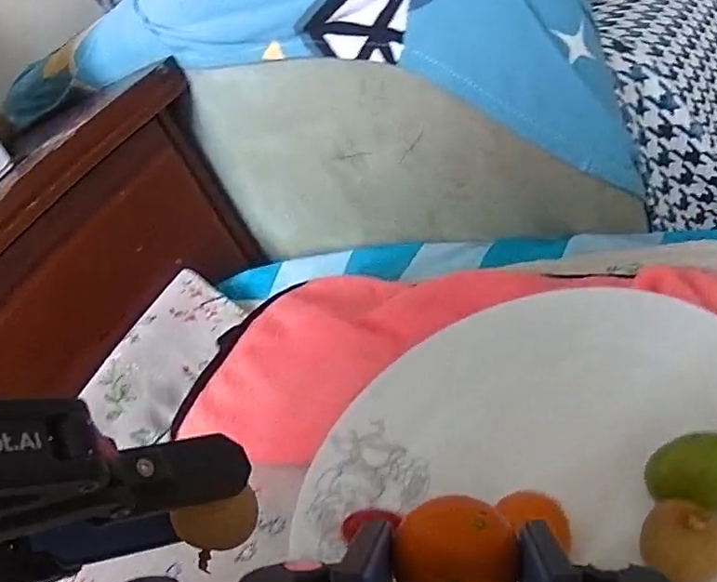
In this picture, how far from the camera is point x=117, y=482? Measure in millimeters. The camera is 137 millimeters from point x=117, y=482.
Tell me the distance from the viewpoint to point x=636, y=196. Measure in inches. About 15.4 inches.
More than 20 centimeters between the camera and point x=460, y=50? yes
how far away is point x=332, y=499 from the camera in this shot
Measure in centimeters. Maybe 28.0 centimeters.
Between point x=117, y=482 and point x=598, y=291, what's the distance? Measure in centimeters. Around 22.9 centimeters.
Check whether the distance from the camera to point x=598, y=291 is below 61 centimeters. yes
